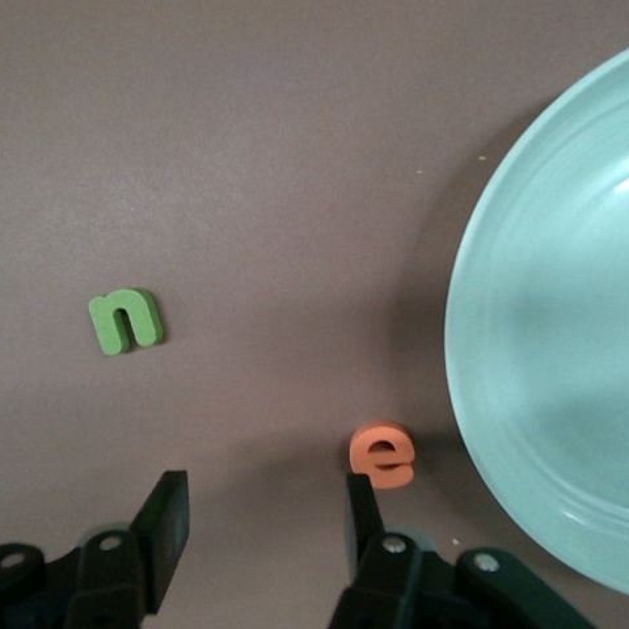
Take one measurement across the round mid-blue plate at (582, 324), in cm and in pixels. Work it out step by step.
Real size ≈ 16.5 cm
Opposite edges: (581, 80), (581, 571)
Apparent size = 571 - 80 = 491 px
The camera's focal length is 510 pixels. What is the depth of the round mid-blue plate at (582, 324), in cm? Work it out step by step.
Depth = focal length × real size / apparent size = 510 × 16.5 / 491 = 17.1 cm
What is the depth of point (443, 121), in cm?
18.7
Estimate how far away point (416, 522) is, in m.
0.20
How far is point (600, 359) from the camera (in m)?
0.19
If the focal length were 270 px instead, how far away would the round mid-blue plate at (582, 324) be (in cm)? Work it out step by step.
Depth = focal length × real size / apparent size = 270 × 16.5 / 491 = 9.1 cm
